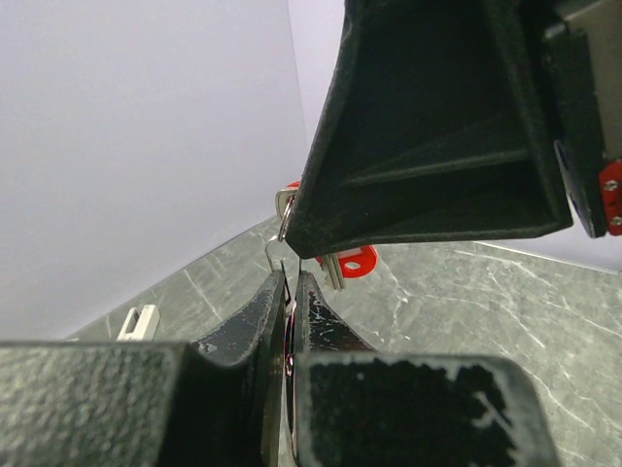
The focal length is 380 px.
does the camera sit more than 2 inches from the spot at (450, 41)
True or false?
True
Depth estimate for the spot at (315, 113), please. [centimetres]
83.9 centimetres
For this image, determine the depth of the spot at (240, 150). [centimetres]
77.0 centimetres
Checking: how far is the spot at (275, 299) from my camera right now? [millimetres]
113 millimetres
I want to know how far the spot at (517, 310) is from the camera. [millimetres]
497 millimetres
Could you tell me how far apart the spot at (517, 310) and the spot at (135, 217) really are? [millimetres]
605 millimetres
